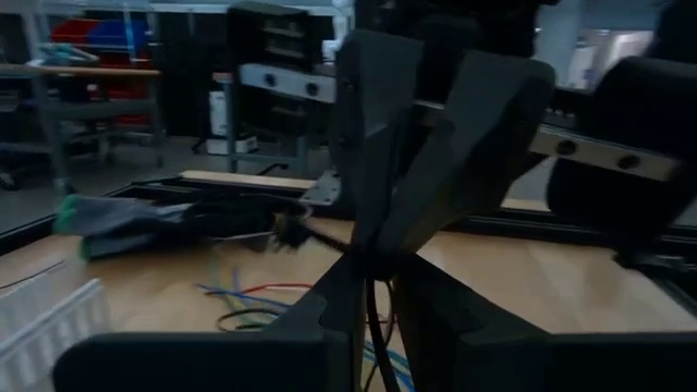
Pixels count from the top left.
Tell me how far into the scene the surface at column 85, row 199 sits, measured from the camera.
Depth: 15.4 in.
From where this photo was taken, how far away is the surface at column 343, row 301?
I'd say 2.7 in.
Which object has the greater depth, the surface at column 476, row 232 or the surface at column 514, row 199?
The surface at column 514, row 199 is the farther one.
